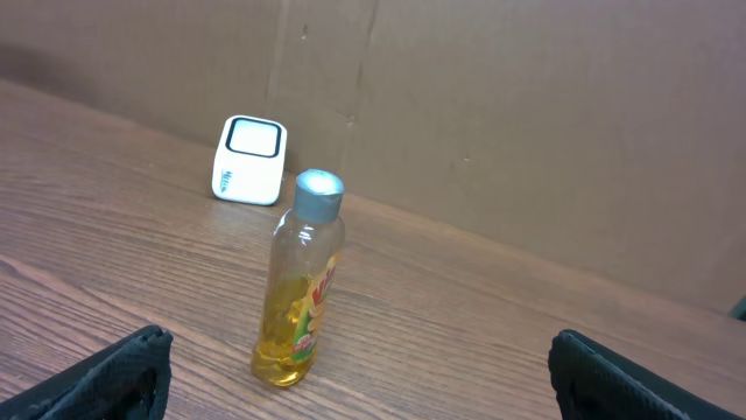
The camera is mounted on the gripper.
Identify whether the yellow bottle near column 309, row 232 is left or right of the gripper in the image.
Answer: Left, I think.
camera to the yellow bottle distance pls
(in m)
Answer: Close to 0.240 m.
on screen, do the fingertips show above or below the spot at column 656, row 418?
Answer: In the photo, the fingertips are above the spot at column 656, row 418.
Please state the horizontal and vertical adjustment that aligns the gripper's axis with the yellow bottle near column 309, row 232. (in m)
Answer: You'd move 0.039 m to the left and 0.043 m down.
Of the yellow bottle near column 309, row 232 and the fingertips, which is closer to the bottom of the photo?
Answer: The fingertips are closer to the bottom edge than the yellow bottle near column 309, row 232.
